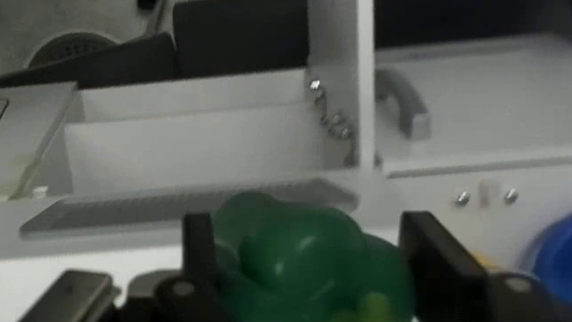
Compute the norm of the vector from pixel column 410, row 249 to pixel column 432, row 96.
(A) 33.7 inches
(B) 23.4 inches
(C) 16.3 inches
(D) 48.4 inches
(C) 16.3 inches
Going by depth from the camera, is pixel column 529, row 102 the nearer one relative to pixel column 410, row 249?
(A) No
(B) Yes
(A) No
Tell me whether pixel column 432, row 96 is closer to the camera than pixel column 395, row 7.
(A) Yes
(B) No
(A) Yes
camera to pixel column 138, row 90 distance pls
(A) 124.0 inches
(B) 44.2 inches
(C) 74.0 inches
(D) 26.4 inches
(D) 26.4 inches
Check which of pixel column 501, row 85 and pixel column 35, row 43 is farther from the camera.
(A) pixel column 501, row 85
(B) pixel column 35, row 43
(B) pixel column 35, row 43
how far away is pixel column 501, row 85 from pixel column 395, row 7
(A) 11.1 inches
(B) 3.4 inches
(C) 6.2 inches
(C) 6.2 inches
